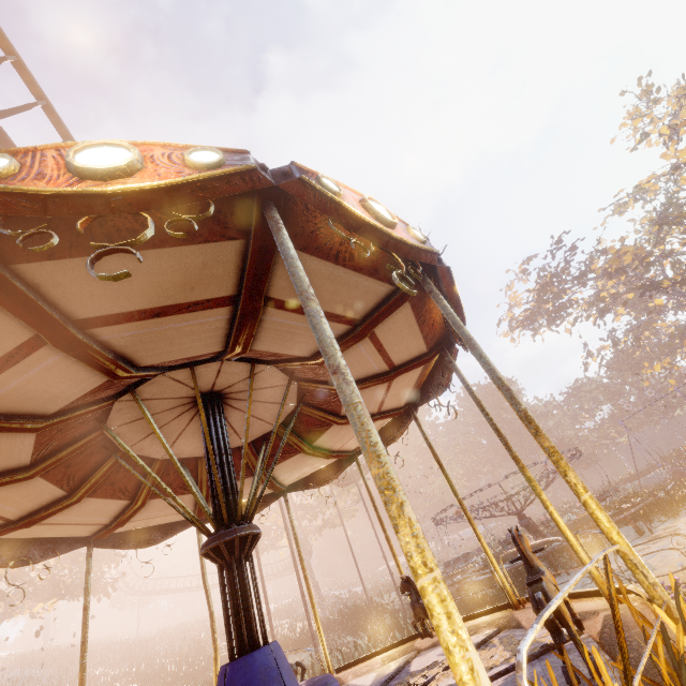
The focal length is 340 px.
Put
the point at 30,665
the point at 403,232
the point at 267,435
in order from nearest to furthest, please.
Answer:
the point at 403,232, the point at 267,435, the point at 30,665

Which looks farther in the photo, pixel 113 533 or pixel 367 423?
pixel 113 533

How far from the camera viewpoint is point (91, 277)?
2482 mm

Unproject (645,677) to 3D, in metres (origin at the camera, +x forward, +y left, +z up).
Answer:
(1.65, -1.46, -1.61)

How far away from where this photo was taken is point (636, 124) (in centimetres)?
4228

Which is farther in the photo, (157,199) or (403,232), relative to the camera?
(403,232)

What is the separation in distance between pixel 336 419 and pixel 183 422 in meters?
2.49

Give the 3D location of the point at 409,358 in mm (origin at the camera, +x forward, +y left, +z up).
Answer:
(5191, -1014, -235)

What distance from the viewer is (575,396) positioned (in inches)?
2985

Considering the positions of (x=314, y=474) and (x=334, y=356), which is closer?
(x=334, y=356)

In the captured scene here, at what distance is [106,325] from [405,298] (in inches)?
114

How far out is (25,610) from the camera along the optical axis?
984 inches

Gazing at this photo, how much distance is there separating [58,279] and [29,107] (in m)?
10.3

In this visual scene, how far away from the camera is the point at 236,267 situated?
285 cm

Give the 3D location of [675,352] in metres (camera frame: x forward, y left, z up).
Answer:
(52.28, -50.73, -1.39)

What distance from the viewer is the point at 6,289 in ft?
7.51

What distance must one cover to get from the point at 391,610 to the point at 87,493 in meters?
27.0

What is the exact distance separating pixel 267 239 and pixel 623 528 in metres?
22.3

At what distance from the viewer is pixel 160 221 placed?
243 cm

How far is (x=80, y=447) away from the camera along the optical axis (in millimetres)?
4426

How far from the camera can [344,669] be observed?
6348 millimetres

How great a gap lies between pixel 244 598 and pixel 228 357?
2.73 metres

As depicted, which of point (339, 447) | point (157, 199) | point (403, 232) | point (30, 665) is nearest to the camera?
point (157, 199)
